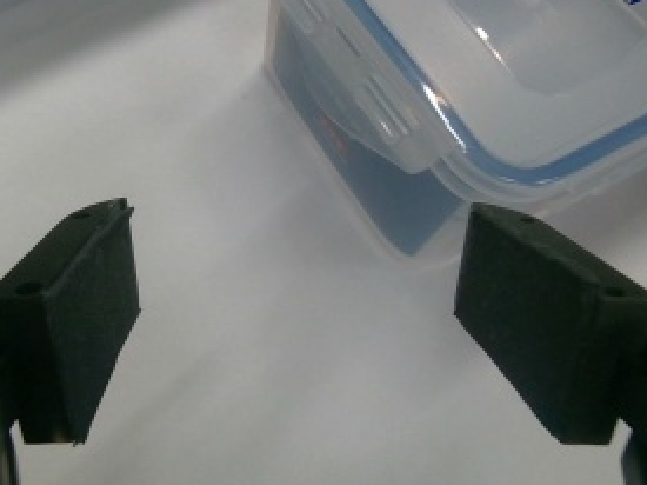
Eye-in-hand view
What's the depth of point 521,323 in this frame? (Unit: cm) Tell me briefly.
Point 521,323 sits about 10 cm away.
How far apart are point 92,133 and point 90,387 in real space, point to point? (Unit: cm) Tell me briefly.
That's roughly 13 cm.
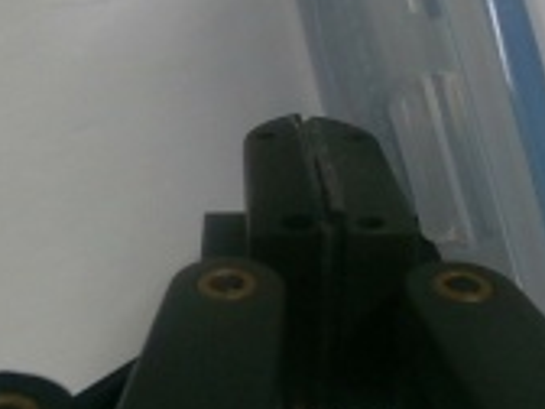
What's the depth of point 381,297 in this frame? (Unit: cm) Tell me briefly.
Point 381,297 sits about 9 cm away.
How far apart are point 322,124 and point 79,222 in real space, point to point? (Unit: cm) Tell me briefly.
That's roughly 5 cm.
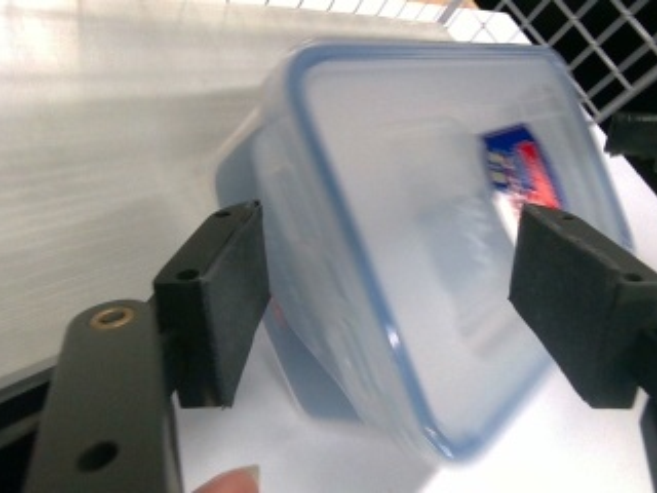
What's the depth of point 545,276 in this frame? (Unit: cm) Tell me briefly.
Point 545,276 sits about 9 cm away.
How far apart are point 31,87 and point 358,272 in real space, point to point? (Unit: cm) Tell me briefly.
That's roughly 15 cm.
